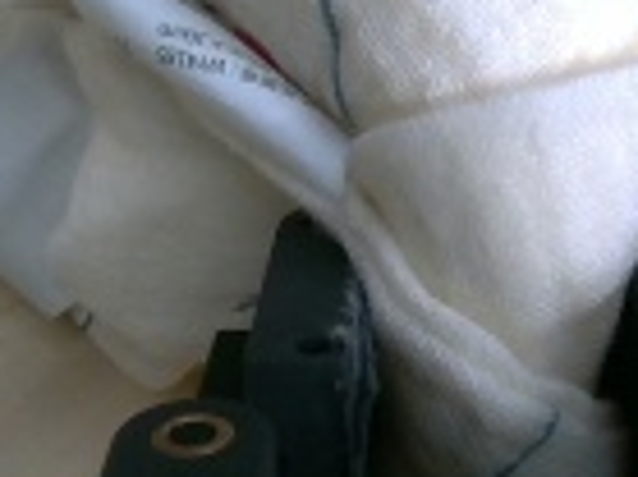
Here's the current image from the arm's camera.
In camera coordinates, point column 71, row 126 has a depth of 5in.
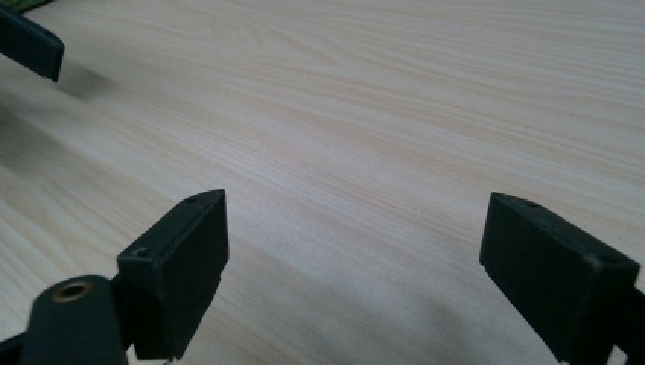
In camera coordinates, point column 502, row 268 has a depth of 3in.
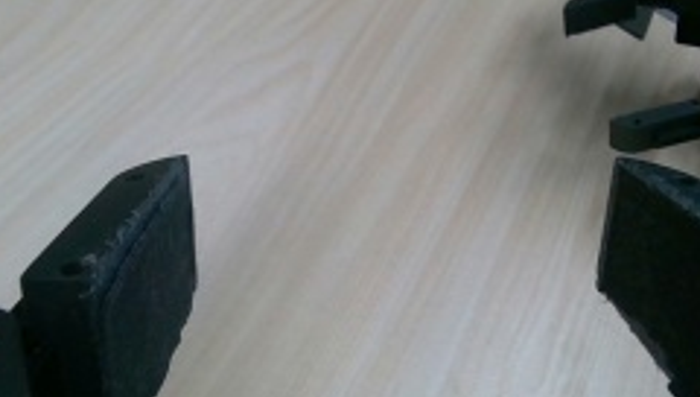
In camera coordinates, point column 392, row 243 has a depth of 12in.
